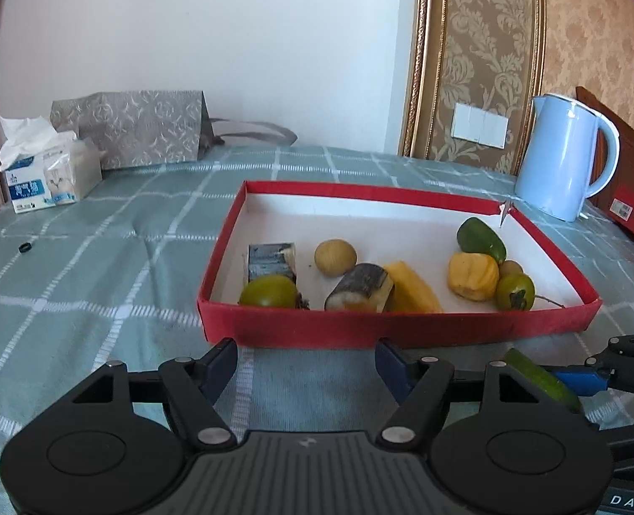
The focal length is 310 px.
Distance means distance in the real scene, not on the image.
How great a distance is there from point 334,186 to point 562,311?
9.58 inches

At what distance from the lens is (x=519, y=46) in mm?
555

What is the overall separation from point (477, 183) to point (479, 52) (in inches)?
14.88

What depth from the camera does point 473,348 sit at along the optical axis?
18.5cm

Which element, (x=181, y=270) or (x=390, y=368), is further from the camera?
(x=181, y=270)

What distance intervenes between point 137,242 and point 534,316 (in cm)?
32.4

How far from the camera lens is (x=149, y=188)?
0.368 m

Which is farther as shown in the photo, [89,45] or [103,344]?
[89,45]

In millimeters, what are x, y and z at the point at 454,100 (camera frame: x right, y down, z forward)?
(332, -379, 639)

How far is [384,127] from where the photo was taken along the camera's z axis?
75.2cm

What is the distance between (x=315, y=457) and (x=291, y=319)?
0.350 ft

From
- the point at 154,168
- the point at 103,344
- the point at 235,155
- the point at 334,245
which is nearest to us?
the point at 103,344

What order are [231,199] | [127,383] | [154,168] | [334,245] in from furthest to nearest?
1. [154,168]
2. [231,199]
3. [334,245]
4. [127,383]

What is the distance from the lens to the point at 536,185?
1.569 feet

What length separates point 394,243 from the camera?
0.945 feet

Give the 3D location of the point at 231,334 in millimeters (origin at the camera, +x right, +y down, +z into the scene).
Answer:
(-47, 43, 166)

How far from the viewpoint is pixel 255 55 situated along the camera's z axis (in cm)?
62.4

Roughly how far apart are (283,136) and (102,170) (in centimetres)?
34.9

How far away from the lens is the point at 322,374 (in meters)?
0.164

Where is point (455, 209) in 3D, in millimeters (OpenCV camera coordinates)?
(159, -56, 336)

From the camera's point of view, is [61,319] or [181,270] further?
[181,270]

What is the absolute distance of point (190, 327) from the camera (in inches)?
7.08

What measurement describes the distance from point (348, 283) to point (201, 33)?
0.739 meters
